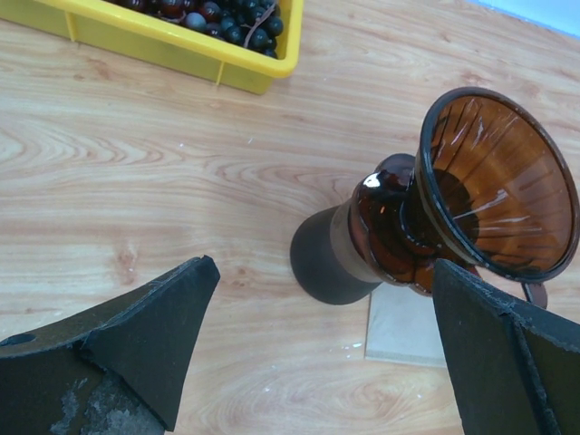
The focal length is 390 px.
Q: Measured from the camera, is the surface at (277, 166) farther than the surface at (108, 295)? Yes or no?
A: Yes
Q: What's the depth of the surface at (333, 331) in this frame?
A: Around 35.3 centimeters
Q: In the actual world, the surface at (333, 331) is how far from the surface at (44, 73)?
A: Around 33.4 centimeters
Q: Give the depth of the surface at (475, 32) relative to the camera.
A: Around 56.5 centimeters
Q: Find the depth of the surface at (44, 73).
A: Around 34.8 centimeters
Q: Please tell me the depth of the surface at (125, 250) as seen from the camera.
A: Around 32.2 centimeters
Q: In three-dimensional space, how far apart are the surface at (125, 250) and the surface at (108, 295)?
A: Around 3.7 centimeters
